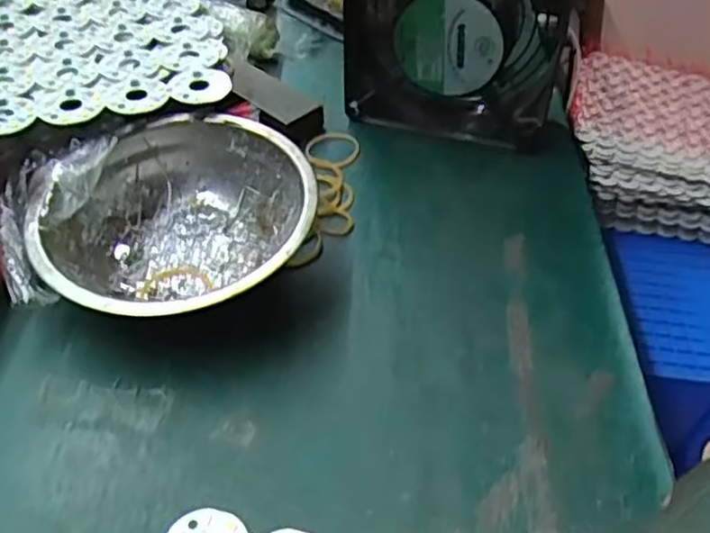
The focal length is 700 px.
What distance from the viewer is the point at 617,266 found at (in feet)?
3.310

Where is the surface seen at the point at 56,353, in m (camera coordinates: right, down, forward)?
(-0.131, 0.038, 0.308)

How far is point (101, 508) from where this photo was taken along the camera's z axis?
0.847ft

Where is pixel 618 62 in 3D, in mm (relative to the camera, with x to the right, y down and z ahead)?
(410, -318, 1095)

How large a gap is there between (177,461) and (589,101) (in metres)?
0.940

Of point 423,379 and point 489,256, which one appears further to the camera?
point 489,256

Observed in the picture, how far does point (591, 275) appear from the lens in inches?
13.55

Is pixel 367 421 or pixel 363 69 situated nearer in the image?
pixel 367 421

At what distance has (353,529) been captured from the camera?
0.254 m

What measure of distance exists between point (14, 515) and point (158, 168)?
7.06 inches

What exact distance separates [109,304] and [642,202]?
0.904 meters

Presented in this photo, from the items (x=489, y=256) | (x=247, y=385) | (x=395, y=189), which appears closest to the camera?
(x=247, y=385)

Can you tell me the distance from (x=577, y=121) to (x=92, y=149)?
0.847 metres

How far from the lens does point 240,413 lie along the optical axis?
288 mm

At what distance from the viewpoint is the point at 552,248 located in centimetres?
35.8

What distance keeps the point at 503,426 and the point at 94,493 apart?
0.528 ft

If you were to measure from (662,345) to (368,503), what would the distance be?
2.506ft

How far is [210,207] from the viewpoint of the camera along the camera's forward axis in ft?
1.206

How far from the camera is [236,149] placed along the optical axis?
362mm

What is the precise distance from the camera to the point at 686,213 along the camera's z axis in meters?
1.020

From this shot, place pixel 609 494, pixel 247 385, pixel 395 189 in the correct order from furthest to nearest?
pixel 395 189
pixel 247 385
pixel 609 494

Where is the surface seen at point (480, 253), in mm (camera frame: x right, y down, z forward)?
(63, -7, 354)
